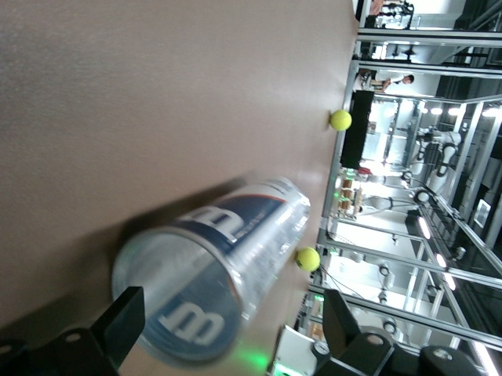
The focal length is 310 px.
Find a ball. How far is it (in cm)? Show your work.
Pixel: (307, 256)
Edges: (300, 267), (316, 251)
Size in the image = sqrt((316 - 300)^2 + (267 - 251)^2) = 23 px
True size ≈ 6.8 cm
Depth = focal length * true size / size in the image = 310 * 6.8 / 23 = 91.7 cm
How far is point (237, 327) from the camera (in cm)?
15.8
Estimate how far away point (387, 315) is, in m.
1.429
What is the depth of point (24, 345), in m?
0.101
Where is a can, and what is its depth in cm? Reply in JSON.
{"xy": [206, 268], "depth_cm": 16.8}
